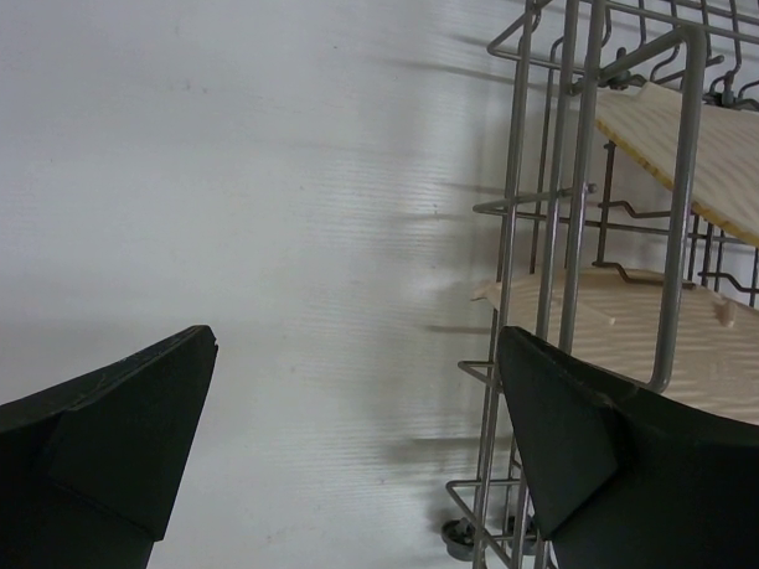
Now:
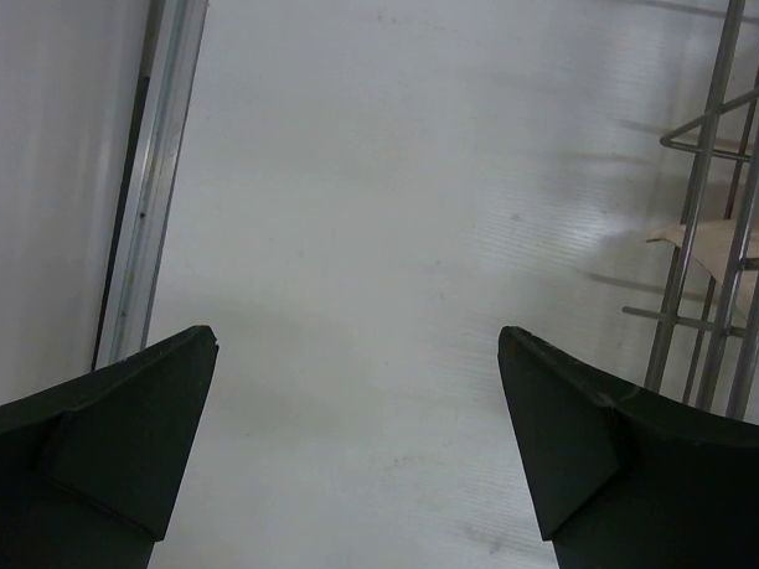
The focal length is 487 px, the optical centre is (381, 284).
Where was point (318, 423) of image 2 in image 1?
[178, 519]
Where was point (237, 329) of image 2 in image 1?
hidden
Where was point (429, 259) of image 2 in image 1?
[274, 334]
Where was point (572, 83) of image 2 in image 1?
[392, 148]
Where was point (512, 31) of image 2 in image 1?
[330, 98]
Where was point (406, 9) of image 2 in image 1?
[216, 76]
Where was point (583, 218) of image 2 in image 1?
[415, 275]
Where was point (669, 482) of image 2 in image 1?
on the gripper
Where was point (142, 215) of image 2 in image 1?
out of view
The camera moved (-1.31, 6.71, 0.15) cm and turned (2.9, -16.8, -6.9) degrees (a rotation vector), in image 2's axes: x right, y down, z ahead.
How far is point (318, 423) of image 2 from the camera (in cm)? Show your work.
In image 1: (178, 519)
Lens distortion: small
Without the rotation = (178, 519) rotated by (-2.9, 16.8, 6.9) degrees = (302, 513)
Shift in y = 513 - 423 = 90 px
Pixels from centre = 513 - 284 = 229 px
Depth = (focal length · move down - pixels from centre · move ahead) / shift = (487 · 6.71 - 229 · 0.15) / 90 = (3267.77 - 34.35) / 90 = 3233.42 / 90 = 35.9 cm
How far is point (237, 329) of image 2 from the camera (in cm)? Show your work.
In image 1: hidden, so can't triangulate
Estimated depth ≈ 35.1 cm
